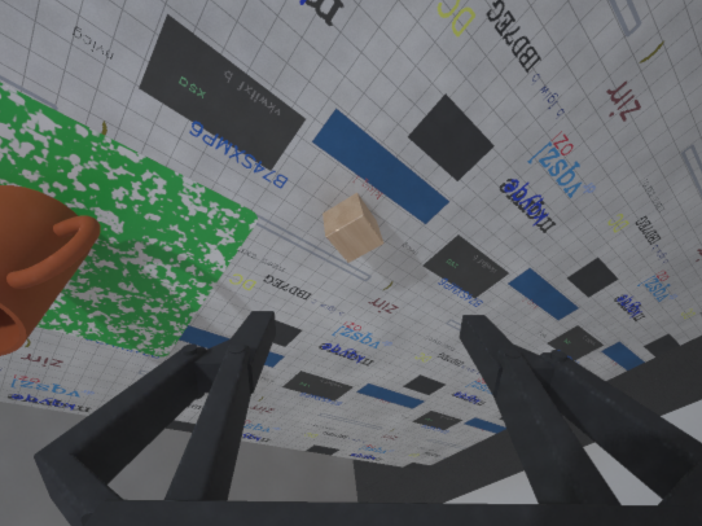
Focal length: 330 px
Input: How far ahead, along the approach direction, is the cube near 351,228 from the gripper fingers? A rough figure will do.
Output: roughly 0.10 metres
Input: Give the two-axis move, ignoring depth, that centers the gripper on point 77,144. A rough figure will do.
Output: 0.17 metres left, then 0.07 metres up
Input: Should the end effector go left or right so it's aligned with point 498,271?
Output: right
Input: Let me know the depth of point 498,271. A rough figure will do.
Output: roughly 0.33 metres
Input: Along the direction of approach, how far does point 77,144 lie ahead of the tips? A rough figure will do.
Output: roughly 0.10 metres
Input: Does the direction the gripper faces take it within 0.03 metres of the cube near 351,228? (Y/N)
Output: Y
